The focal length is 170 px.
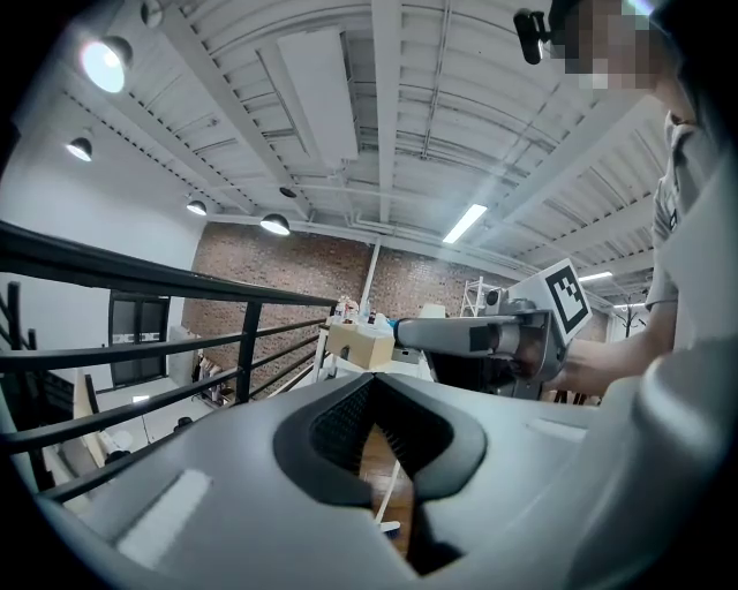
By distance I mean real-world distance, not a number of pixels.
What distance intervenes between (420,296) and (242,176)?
15.541 feet

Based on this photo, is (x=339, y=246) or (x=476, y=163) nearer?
(x=476, y=163)

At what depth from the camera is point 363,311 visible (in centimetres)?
169.2

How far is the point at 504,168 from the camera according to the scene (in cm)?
158.9

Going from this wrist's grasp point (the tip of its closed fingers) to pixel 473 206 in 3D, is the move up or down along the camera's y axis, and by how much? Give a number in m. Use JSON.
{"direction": "up", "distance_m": 1.045}

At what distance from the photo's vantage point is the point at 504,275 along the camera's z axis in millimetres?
3643

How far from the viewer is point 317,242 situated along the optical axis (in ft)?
13.098

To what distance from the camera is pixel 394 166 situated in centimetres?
219.1

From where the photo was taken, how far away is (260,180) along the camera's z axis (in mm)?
2983

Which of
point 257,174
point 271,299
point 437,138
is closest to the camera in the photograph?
point 271,299

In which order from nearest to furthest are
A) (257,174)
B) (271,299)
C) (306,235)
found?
(271,299) < (257,174) < (306,235)

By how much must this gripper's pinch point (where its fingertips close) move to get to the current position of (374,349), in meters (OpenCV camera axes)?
(0.010, 0.185, 0.569)

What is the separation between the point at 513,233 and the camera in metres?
2.804

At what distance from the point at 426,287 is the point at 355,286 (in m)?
1.551

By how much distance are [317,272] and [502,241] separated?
166.87 inches

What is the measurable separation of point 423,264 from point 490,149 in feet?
8.500

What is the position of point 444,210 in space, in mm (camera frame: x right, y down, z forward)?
(1391, -1499, 2926)

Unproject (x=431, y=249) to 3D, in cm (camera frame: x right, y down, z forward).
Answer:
(142.0, -94.5, 379.7)

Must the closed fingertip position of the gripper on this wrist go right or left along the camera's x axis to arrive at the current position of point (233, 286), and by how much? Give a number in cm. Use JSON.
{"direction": "left", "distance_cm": 51.3}

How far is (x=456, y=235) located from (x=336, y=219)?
9.275ft

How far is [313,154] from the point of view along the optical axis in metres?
1.839

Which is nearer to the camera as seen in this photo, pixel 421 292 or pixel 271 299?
pixel 271 299

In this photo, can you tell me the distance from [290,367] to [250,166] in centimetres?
369.2

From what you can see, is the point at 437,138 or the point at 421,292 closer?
the point at 437,138

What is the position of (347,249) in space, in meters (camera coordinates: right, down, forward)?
(-0.506, -0.952, 3.924)

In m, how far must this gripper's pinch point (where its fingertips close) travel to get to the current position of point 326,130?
2.234

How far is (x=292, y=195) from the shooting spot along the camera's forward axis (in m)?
2.456
